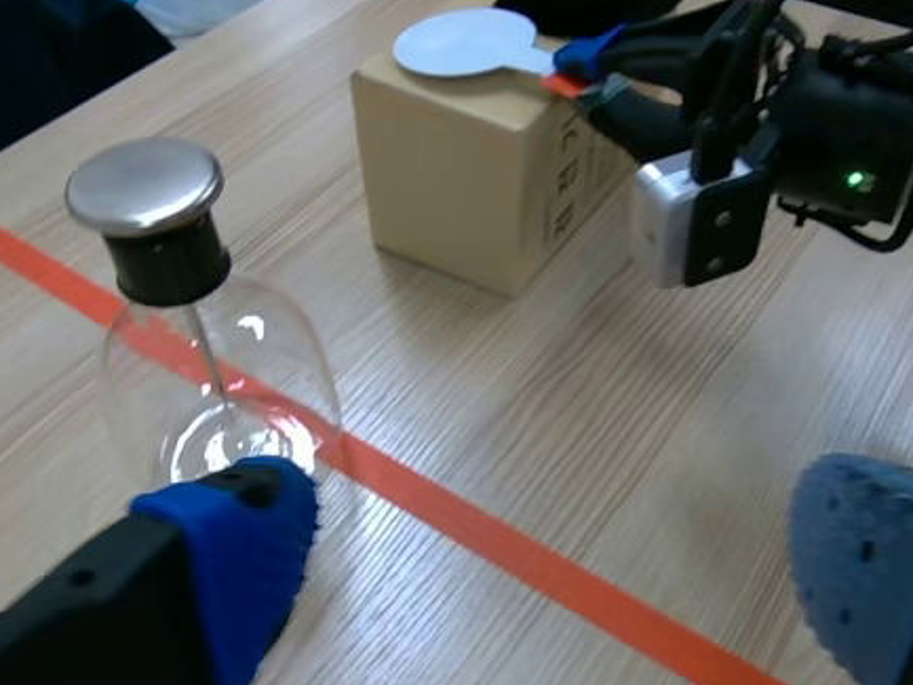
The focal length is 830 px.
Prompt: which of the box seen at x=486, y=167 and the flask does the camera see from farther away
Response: the box

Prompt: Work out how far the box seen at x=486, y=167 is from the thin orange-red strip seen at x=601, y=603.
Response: 210 mm

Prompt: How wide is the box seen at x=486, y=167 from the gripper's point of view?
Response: 136 mm

